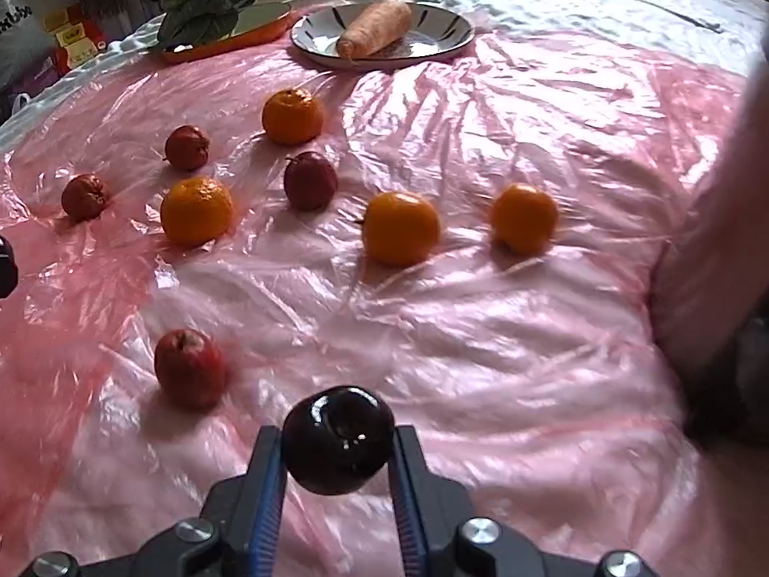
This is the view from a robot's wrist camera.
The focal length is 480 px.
With the gripper camera view in mind, would the lumpy red fruit located at x=311, y=181 be wider than 1 cm? (Y/N)
Y.
To put the red apple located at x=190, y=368 at the lumpy red fruit located at x=311, y=181, which way in the frame must it move? Answer with up or down.
up
For a robot that picked up the lumpy red fruit located at x=311, y=181, which way would it carry it to reach the red apple, left or right in the frame?
left
